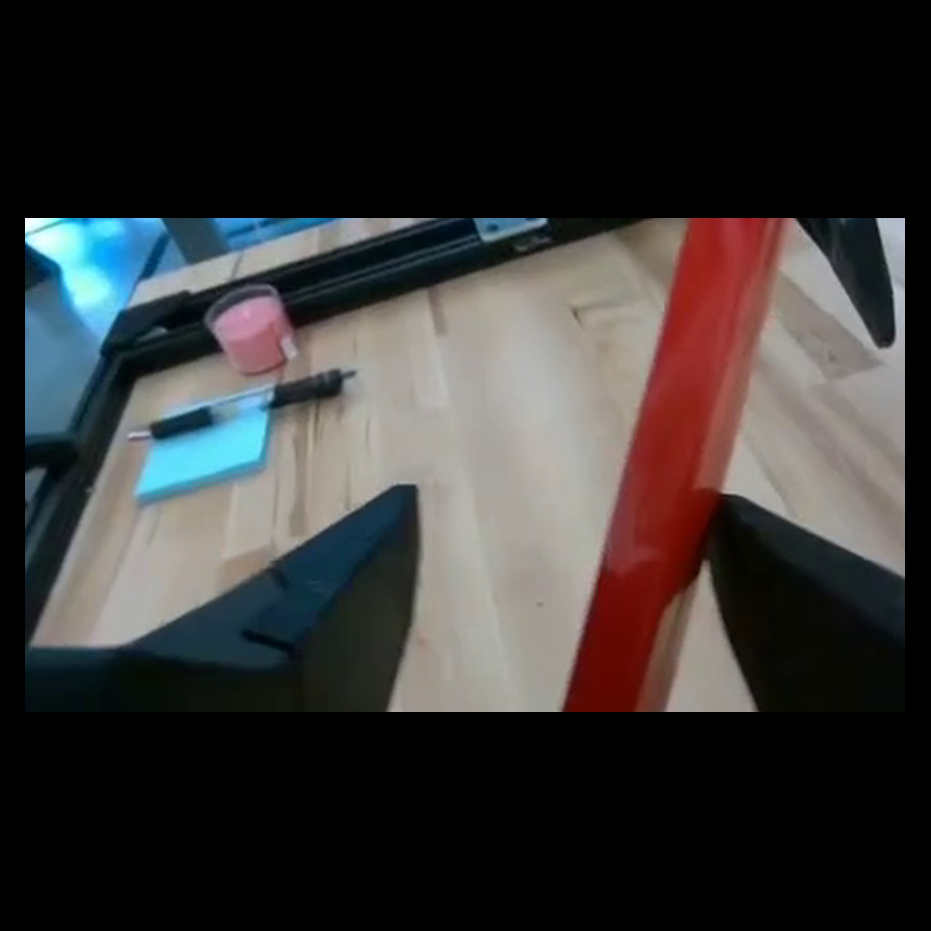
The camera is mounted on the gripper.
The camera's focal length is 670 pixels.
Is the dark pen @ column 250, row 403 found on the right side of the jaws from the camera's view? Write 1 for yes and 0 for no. 0
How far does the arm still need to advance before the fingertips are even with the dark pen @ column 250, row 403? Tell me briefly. To be level with the dark pen @ column 250, row 403, the gripper must still advance 299mm.
